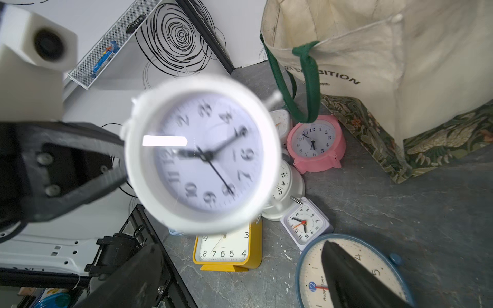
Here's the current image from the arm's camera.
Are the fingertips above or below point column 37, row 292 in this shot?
above

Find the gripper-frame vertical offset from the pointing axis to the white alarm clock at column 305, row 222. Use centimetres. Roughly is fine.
down: 13

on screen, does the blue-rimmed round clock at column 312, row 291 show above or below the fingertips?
below

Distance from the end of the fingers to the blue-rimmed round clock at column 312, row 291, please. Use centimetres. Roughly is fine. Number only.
20

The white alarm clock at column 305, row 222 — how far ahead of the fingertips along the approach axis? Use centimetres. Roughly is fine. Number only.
14

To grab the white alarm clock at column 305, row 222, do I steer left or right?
right

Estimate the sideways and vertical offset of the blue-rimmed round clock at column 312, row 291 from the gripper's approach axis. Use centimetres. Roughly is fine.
right: 9, down: 17

